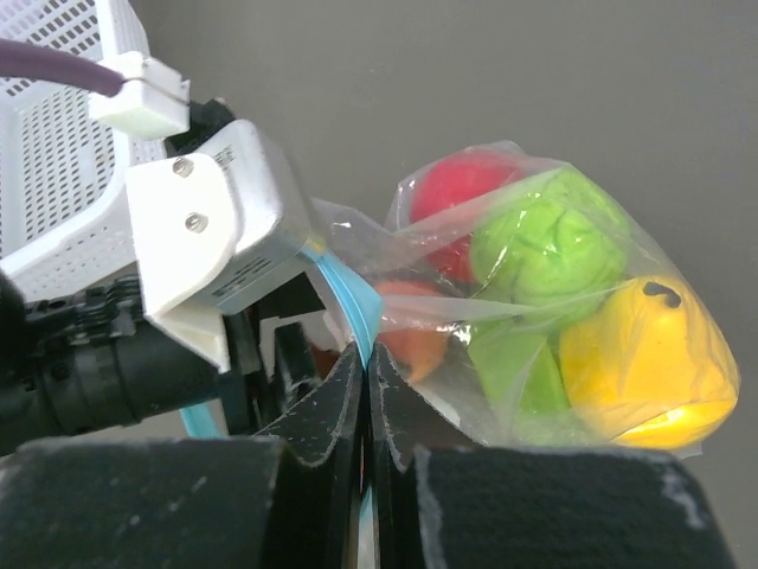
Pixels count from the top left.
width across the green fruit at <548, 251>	6cm
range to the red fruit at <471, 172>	24cm
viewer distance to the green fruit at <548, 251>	20cm
